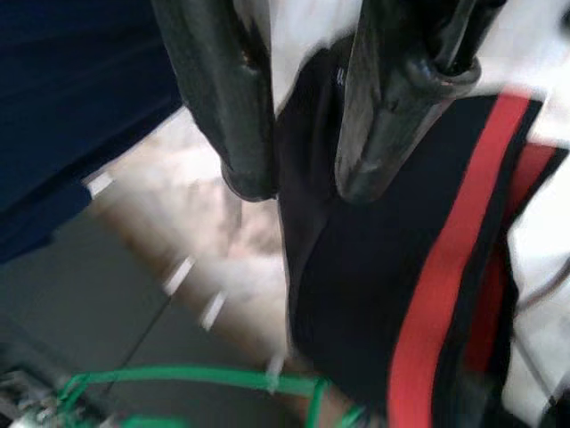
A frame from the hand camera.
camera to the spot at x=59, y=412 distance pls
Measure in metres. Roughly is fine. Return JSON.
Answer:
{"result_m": 0.86}
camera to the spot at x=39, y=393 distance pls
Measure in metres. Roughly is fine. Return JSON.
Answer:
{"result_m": 0.83}
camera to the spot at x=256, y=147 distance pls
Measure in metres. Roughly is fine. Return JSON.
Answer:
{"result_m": 0.07}
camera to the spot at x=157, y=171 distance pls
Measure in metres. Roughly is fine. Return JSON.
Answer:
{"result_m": 1.06}
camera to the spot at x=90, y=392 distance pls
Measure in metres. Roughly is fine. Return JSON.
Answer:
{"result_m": 0.87}
